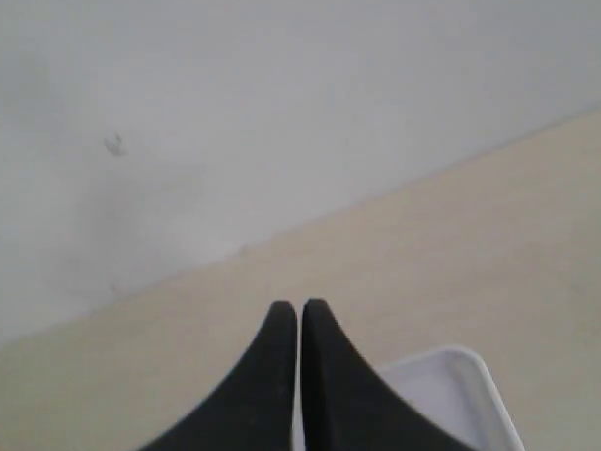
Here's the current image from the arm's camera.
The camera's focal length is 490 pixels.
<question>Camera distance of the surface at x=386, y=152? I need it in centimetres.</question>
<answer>67.5 cm</answer>
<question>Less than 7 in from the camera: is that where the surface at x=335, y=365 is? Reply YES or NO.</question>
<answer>YES</answer>
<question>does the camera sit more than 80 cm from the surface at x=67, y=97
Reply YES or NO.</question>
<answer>NO</answer>
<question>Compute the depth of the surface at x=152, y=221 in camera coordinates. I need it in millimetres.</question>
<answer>705 mm</answer>
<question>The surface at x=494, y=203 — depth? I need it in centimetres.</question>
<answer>58.9 cm</answer>
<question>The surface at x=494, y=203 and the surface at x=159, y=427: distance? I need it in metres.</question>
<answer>0.447 m</answer>
